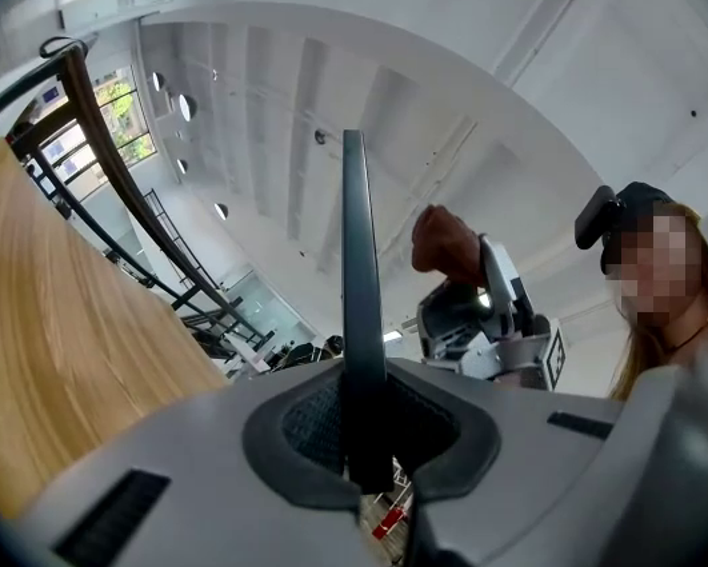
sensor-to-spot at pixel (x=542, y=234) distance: 1.75 m
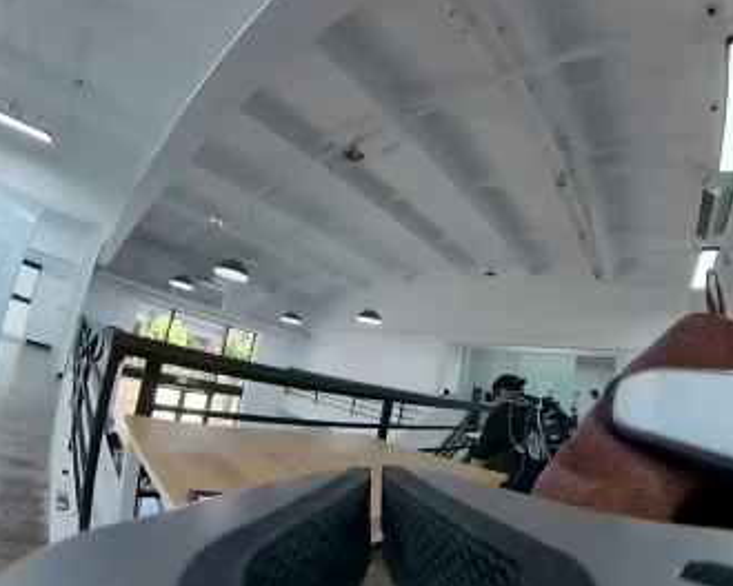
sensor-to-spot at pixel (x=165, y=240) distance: 7.23 m
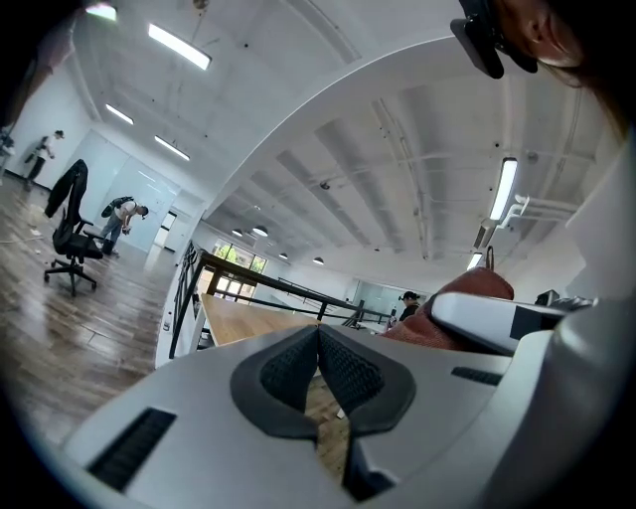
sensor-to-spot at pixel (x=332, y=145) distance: 2.61 m
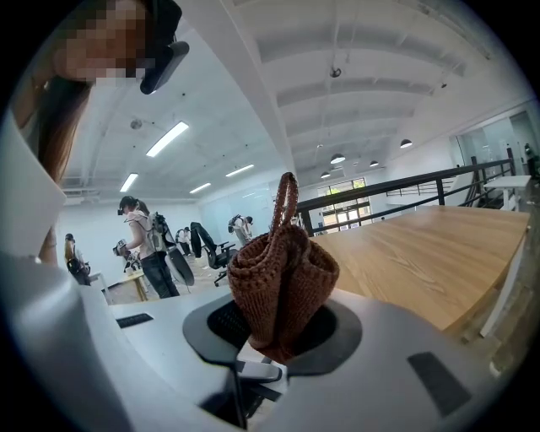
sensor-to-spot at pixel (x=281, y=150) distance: 2.45 m
